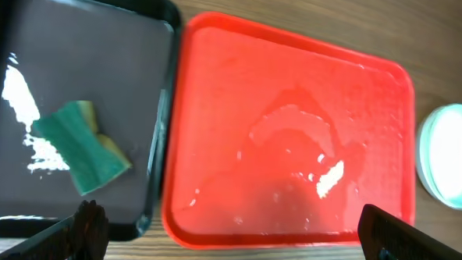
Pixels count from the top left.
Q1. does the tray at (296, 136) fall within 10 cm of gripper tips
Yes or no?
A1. No.

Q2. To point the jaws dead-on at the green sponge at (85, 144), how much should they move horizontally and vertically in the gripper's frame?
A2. 15.1 cm to the left, 5.6 cm down.

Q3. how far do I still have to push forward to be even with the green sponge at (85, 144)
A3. 15.4 cm.

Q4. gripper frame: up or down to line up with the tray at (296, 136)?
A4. Down.

